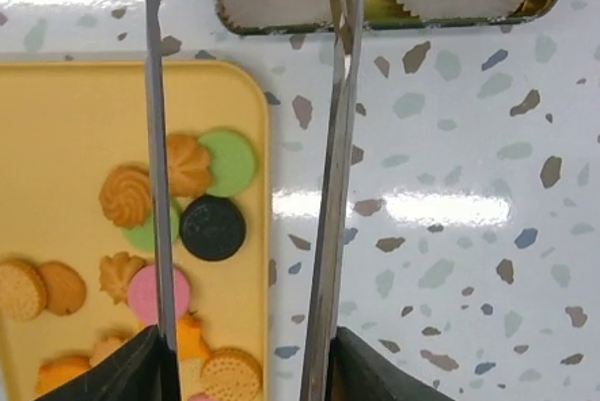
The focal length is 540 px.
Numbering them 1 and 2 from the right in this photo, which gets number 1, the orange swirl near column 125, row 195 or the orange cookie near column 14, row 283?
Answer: the orange swirl
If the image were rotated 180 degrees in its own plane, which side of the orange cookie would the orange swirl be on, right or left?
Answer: left
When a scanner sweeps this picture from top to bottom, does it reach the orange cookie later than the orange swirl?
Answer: yes
